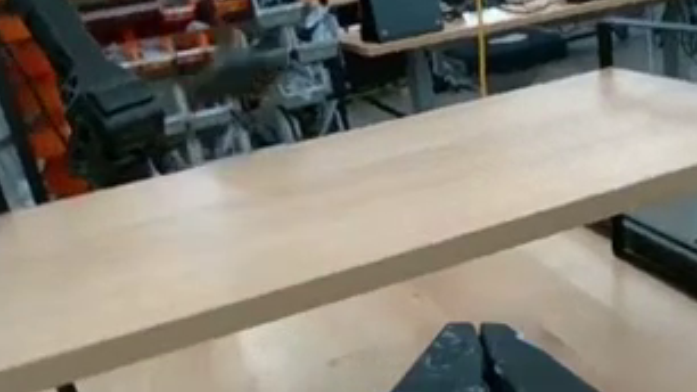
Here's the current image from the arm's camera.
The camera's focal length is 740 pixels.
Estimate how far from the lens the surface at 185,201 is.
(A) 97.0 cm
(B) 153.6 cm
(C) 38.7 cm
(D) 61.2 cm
C

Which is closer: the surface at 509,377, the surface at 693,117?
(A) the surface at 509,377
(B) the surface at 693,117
A

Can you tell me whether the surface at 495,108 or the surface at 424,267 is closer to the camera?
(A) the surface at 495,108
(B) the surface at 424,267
B

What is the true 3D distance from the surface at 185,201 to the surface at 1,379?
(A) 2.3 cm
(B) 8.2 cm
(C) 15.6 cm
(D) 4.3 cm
C

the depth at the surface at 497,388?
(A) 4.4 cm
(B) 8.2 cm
B

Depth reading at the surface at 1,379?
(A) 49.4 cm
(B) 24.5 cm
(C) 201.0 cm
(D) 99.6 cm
B

